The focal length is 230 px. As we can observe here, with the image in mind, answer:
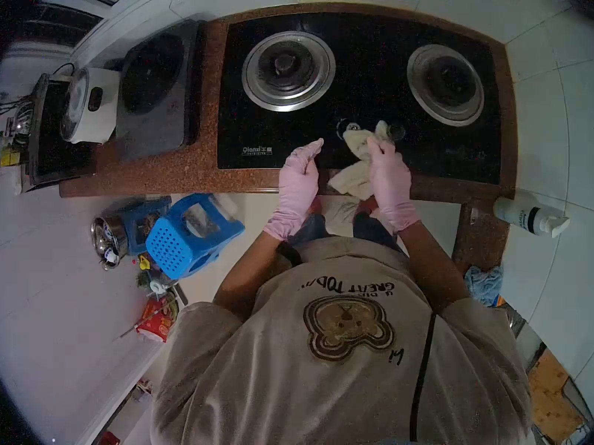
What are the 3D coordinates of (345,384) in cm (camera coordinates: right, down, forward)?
(3.9, 14.0, 15.7)

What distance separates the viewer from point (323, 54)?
417mm

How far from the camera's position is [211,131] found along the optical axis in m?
0.540

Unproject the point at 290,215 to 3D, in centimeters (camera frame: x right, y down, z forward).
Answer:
(-1.2, -1.4, 42.1)

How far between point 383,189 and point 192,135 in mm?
509

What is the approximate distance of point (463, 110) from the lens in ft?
1.275

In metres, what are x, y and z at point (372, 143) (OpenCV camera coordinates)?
(0.160, -0.169, 0.446)

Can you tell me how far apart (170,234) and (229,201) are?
1.682ft

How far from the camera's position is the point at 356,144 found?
0.466 meters

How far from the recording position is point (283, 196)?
430mm

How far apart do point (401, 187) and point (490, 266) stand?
1.382ft

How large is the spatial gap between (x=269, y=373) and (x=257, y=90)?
1.793 ft

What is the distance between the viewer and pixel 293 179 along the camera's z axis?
1.398 ft

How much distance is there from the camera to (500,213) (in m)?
0.466

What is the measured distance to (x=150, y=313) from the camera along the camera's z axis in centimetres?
145.9

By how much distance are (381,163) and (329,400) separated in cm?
42.4

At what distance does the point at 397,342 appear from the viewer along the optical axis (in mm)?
187
